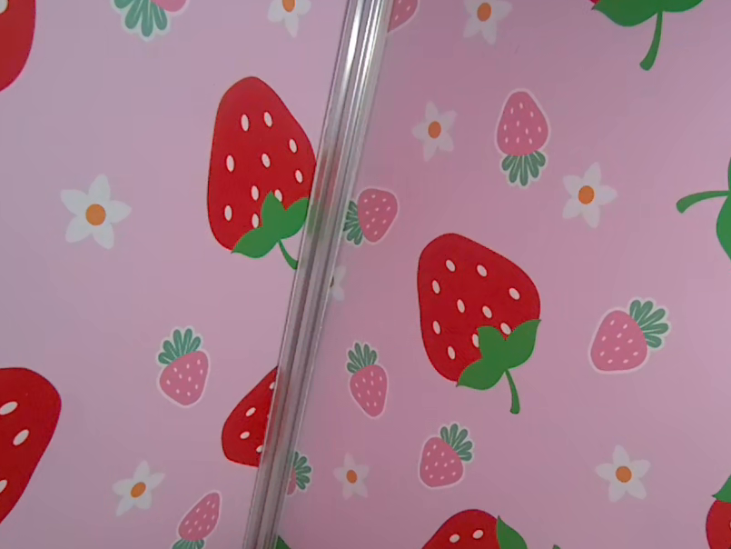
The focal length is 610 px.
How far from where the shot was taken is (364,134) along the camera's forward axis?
82.6cm

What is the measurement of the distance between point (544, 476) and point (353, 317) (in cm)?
32.0

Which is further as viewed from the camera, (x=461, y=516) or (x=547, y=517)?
(x=461, y=516)

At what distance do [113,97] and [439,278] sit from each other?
353 mm

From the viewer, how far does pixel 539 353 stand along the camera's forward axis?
2.222 feet

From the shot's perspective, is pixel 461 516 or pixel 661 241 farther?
pixel 461 516

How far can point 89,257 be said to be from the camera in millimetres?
657

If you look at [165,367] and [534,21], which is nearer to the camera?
[534,21]

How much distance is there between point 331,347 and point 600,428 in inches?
15.00

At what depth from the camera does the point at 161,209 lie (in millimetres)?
700

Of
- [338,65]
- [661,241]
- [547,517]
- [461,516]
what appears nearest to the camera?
[661,241]

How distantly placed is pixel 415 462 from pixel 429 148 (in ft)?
1.201

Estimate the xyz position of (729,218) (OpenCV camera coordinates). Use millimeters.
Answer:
(361, -57, 560)

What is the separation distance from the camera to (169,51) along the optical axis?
2.200ft

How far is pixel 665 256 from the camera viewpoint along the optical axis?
23.48 inches

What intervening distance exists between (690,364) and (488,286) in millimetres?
248

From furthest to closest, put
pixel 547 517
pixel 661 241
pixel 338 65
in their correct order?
1. pixel 338 65
2. pixel 547 517
3. pixel 661 241

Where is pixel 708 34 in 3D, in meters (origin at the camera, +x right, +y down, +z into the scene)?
(0.336, -0.222, 0.581)

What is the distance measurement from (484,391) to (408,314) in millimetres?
137

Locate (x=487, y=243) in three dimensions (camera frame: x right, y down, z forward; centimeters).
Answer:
(14.4, -3.3, 72.0)

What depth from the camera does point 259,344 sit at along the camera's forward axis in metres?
0.840

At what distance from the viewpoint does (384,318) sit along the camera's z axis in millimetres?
806

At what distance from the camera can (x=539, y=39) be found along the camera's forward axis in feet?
2.258
